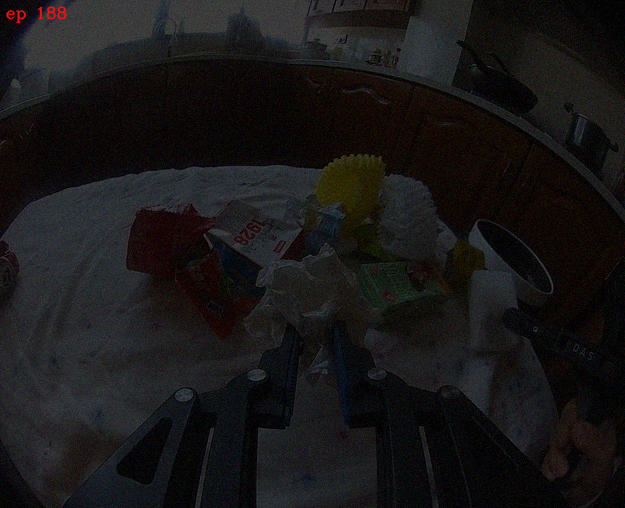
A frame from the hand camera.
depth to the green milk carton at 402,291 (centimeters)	20
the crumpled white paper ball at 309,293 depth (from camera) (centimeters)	11
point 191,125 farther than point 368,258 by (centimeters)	77
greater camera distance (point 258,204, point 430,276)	point 258,204
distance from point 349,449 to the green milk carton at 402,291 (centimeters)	13
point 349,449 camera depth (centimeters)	12
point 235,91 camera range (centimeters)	104
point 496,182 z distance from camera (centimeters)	56
